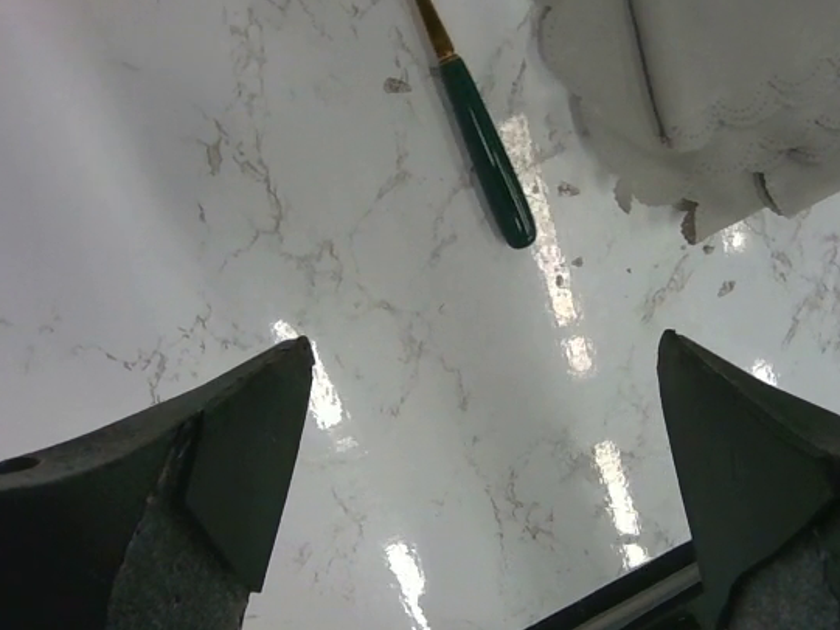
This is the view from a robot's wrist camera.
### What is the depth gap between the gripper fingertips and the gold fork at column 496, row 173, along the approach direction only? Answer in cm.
10.8 cm

